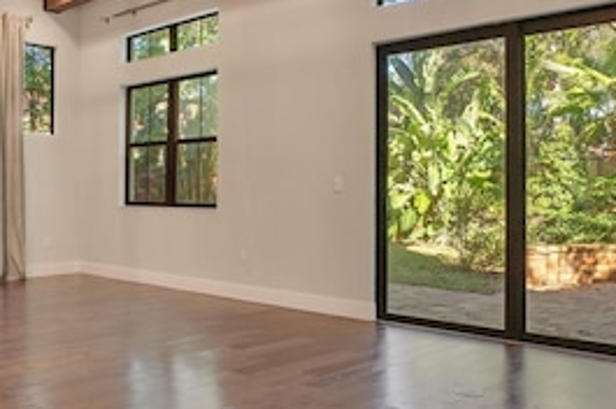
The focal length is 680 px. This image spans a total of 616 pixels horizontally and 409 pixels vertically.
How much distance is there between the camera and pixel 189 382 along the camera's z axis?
156 inches

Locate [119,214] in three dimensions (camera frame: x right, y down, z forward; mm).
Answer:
(-2424, 131, 8490)

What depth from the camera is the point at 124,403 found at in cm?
353

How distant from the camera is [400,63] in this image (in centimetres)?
591

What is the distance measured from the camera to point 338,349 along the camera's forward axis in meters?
4.83

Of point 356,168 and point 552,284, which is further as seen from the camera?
point 356,168

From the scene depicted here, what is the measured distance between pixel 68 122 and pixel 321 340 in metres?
5.53

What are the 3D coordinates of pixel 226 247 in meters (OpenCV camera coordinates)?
(-0.89, 0.45, 7.19)

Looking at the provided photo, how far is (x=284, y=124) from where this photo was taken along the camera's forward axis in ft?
21.7

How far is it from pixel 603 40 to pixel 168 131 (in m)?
4.86

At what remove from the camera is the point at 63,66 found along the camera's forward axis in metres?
8.91

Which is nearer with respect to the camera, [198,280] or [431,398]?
[431,398]

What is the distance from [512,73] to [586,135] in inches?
28.1

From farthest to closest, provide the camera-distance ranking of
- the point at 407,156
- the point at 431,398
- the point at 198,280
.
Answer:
the point at 198,280
the point at 407,156
the point at 431,398

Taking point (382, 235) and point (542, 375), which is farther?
point (382, 235)

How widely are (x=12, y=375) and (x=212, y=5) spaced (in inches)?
182

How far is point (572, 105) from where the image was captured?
504 cm

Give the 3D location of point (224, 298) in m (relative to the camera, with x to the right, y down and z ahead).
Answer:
(-0.89, 0.97, 7.01)

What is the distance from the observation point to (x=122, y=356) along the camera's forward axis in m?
4.51

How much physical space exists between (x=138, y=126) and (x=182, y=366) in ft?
15.8

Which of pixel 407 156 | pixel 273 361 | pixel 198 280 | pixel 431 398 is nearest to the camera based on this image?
pixel 431 398

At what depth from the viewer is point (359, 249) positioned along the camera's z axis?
6002 millimetres

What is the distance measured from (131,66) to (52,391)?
5.42m
